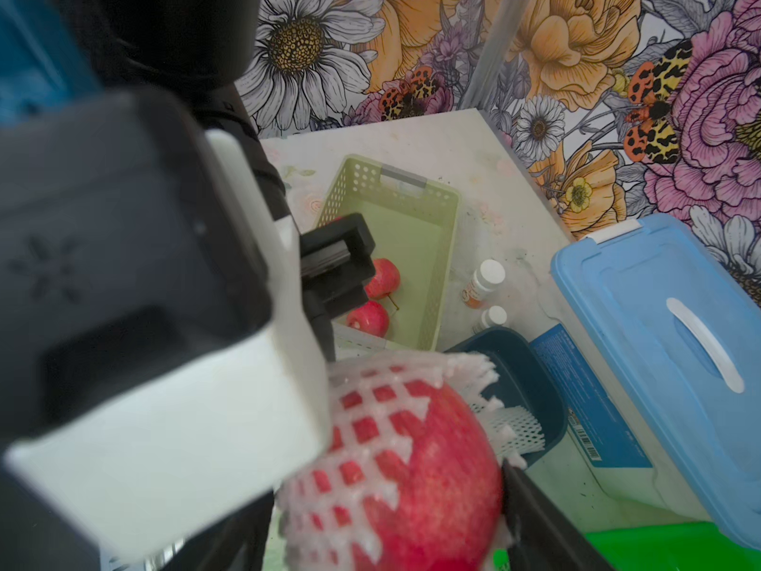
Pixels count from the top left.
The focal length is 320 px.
Question: how far ahead of the gripper tips is the apple seen at column 367, row 318 along its axis
(in inches) Return JSON.
Answer: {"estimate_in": 12.7}

Question: Does aligning the hand with the apple seen at column 367, row 318 involve moving right? Return JSON.
Answer: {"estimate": false}

